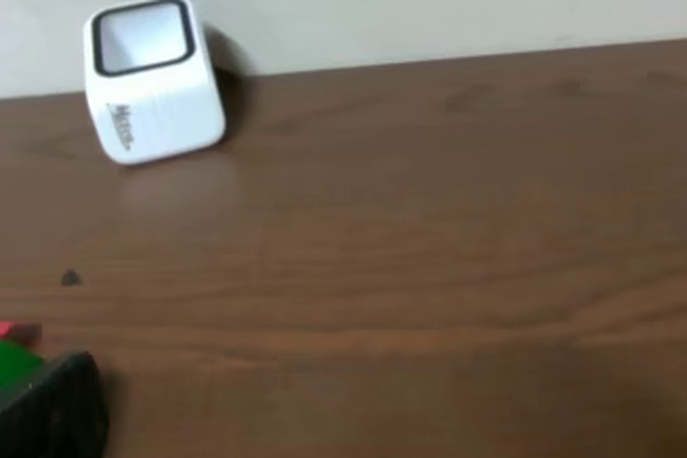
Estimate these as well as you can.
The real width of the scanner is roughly 0.086 metres.
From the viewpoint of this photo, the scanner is 0.472 metres away.
